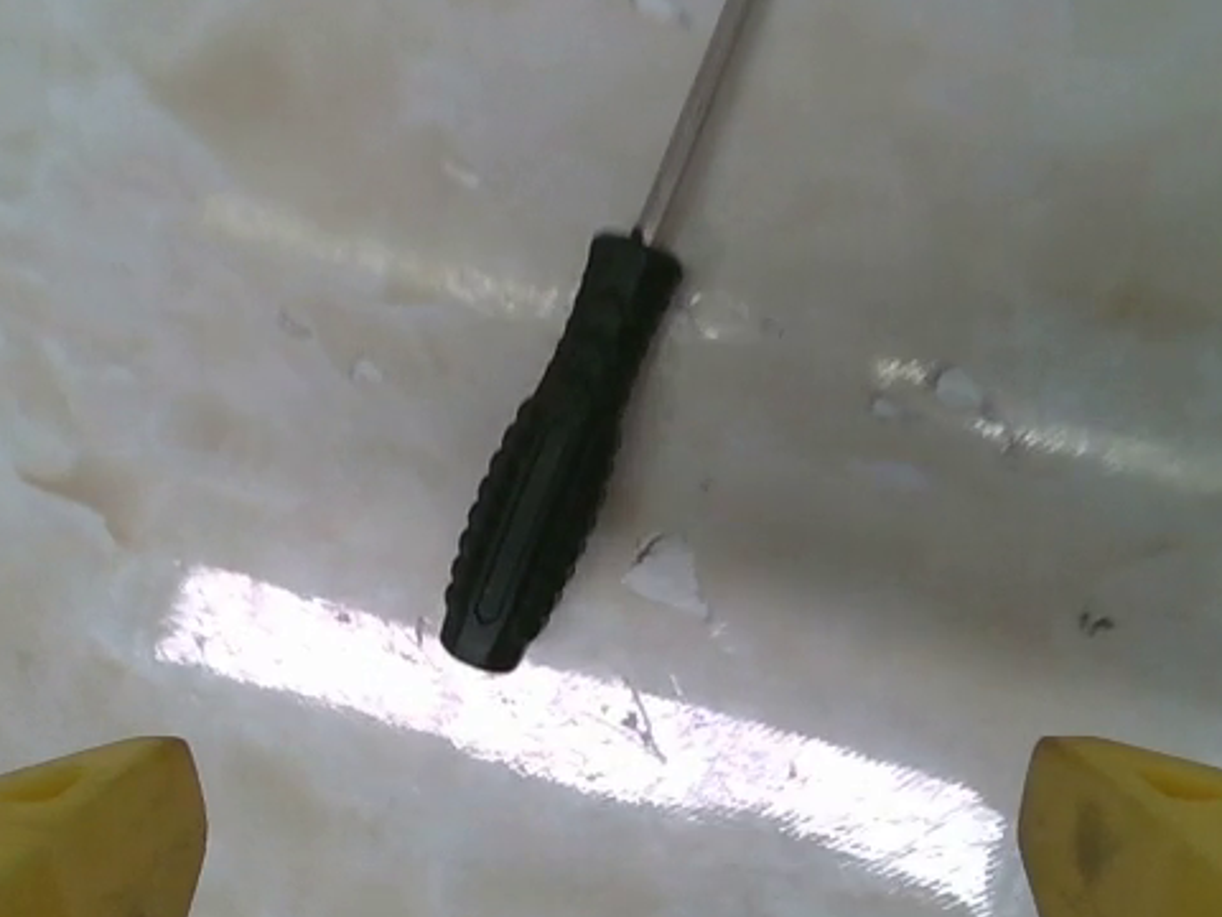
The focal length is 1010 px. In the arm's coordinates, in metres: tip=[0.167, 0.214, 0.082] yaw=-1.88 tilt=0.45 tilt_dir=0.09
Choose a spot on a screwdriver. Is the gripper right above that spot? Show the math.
Screwdriver: pixel (530, 526)
Where the gripper would land: (693, 599)
Offset right in the picture ≈ -0.025 m
Offset up in the picture ≈ 0.014 m
Picture right, in the arm's axes = (cos(yaw), sin(yaw)) = (cos(-1.88), sin(-1.88)) = (-0.304, -0.953)
Picture up, in the arm's axes = (-sin(yaw), cos(yaw)) = (0.953, -0.304)
Move = offset right × picture right + offset up × picture up = -0.025 × (-0.304, -0.953) + 0.014 × (0.953, -0.304) = (0.021, 0.020) m
Goal = tip + move = (0.167, 0.214) + (0.021, 0.020) = (0.188, 0.234) m
Length of the move = √(0.021² + 0.020²) = 0.029 m
Lined up (within 0.02 m)? 0.029 ≥ 0.02, so no
